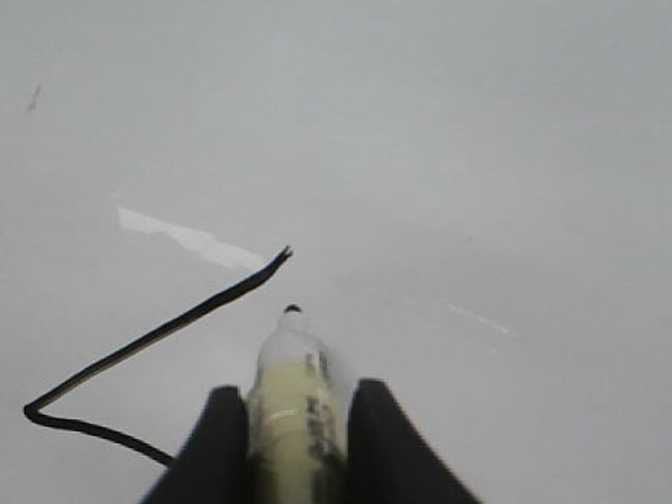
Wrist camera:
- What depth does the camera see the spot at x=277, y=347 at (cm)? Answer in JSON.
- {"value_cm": 20.7}
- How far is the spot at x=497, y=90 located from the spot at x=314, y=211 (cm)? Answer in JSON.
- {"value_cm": 6.0}
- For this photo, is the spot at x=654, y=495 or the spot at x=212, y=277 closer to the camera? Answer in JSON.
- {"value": "spot at x=654, y=495"}
